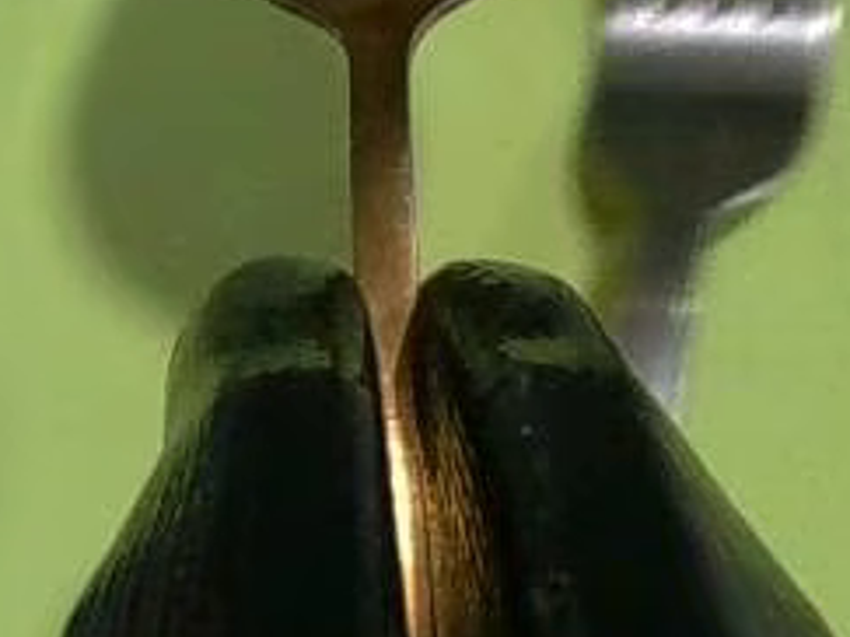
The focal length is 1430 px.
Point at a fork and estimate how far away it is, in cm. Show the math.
Location: (725, 15)
Opposite edges: (603, 29), (828, 63)
Span in the image = sqrt((828 - 603)**2 + (63 - 29)**2) = 228 px
Actual span ~ 2.3 cm
Depth = focal length * actual span / span in the image = 1430 * 2.3 / 228 = 14.4 cm
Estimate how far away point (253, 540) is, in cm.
6.8
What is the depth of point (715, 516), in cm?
7.2
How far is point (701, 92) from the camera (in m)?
0.14
